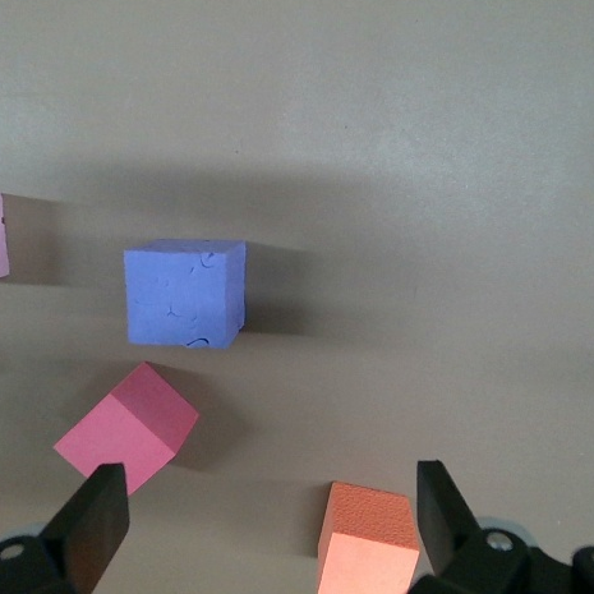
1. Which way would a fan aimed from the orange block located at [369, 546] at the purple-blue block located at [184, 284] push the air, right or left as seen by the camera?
left
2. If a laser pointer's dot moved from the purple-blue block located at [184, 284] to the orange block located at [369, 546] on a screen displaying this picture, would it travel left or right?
right
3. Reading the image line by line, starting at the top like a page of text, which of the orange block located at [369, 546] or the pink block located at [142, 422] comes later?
the orange block
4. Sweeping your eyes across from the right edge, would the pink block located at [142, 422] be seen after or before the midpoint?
after
